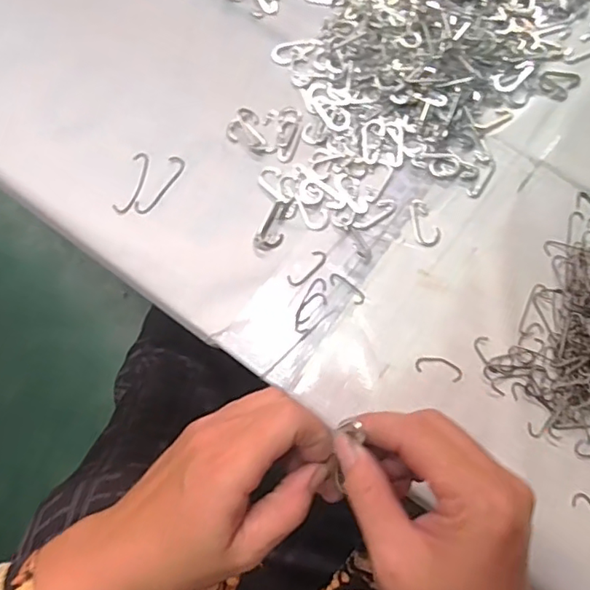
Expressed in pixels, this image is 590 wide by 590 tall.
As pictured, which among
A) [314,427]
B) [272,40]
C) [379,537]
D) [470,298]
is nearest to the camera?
[379,537]

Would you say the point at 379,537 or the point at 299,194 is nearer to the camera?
the point at 379,537

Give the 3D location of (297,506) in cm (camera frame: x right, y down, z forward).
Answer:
(0.1, 10.1, 26.8)

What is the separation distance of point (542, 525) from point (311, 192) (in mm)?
281

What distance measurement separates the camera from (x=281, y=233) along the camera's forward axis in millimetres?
411

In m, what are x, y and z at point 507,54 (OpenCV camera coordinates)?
(0.173, -0.197, 0.430)

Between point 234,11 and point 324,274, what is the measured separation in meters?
0.247

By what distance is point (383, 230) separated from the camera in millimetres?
409

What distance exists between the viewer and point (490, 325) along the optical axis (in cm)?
38.8

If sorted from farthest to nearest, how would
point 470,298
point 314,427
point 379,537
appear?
point 470,298
point 314,427
point 379,537

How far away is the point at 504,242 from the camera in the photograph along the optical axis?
404 millimetres

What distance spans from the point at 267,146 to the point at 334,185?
0.064 metres

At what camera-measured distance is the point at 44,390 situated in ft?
4.067

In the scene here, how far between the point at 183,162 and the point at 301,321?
16.0cm

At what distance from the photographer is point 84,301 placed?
1241mm

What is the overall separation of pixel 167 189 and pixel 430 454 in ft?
0.973

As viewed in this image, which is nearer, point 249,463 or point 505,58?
point 249,463

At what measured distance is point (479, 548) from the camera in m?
0.205

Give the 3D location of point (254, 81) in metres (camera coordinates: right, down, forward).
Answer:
(-0.033, -0.177, 0.443)

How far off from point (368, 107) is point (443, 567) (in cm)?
33.4

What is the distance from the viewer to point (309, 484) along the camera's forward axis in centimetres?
27.1

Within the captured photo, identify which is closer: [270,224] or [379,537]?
[379,537]

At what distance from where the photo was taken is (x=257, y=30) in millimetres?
454
